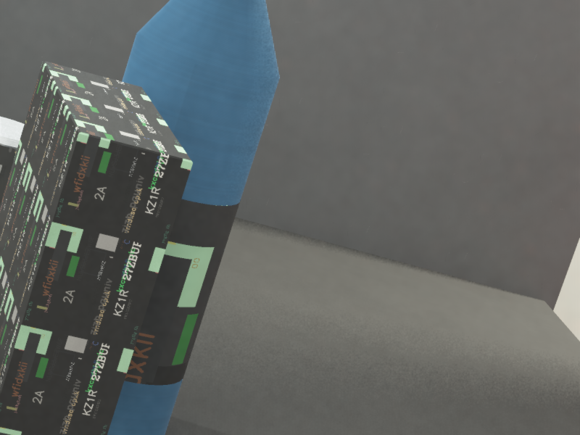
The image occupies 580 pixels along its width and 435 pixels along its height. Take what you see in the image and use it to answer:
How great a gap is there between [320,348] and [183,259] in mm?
378

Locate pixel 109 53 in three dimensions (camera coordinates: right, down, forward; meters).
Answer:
(-0.161, -0.147, 1.785)

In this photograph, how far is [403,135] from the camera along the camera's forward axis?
184.8 cm

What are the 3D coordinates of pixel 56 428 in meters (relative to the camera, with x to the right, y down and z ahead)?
(-0.117, 0.106, 1.002)

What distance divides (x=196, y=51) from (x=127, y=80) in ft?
0.169

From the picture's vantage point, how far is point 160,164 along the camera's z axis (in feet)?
3.194

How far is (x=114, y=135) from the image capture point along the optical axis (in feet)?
3.208

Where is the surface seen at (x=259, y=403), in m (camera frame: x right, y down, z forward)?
(-0.021, 0.126, 1.348)

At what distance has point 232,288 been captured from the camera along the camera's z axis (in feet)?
5.261

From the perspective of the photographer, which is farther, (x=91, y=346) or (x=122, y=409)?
(x=122, y=409)

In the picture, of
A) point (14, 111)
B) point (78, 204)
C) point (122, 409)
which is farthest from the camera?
point (14, 111)

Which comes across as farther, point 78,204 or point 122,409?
point 122,409

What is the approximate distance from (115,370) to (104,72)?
0.820 m

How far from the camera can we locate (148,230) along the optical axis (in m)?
0.982

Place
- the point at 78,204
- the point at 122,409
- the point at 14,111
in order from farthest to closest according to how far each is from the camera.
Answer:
the point at 14,111, the point at 122,409, the point at 78,204

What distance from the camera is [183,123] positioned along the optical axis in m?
1.137

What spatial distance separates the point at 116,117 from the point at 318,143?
2.712 feet

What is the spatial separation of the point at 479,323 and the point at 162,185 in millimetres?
813

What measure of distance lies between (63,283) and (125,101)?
0.132 meters

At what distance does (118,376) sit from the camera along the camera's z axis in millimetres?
1001

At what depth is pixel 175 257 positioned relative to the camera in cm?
115.8

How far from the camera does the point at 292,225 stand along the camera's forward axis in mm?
1856
